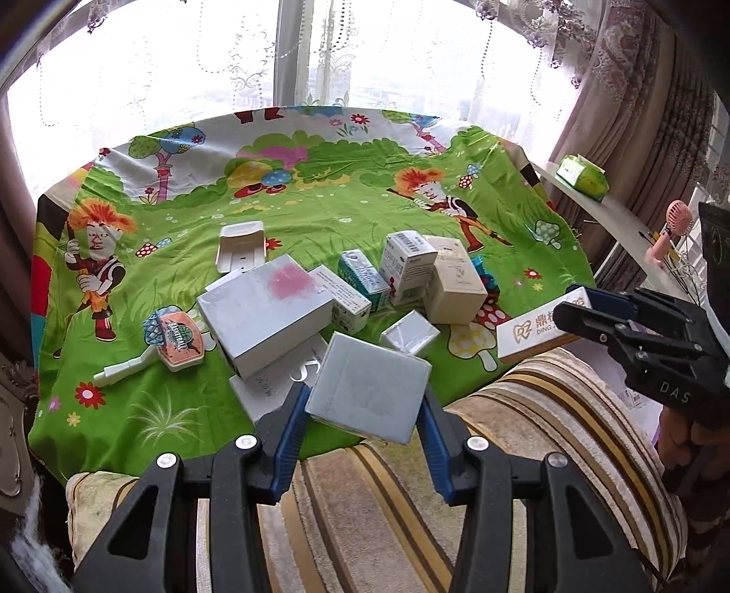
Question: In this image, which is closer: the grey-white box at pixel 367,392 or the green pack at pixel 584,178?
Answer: Of the grey-white box at pixel 367,392 and the green pack at pixel 584,178, the lower depth value goes to the grey-white box.

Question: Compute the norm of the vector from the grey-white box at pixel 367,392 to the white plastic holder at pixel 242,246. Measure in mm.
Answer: In the real scene, the grey-white box at pixel 367,392 and the white plastic holder at pixel 242,246 are separated by 304 millimeters, point to point.

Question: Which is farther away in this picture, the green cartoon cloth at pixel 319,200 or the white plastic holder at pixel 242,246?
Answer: Between the green cartoon cloth at pixel 319,200 and the white plastic holder at pixel 242,246, the one lying at greater depth is the green cartoon cloth.

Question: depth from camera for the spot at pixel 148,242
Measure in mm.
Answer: From the viewpoint of this photo, the spot at pixel 148,242 is 337 millimeters away.

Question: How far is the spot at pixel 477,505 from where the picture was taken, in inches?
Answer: From the lens, the spot at pixel 477,505 is about 2.0 inches away.

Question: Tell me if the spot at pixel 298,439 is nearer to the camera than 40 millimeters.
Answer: no

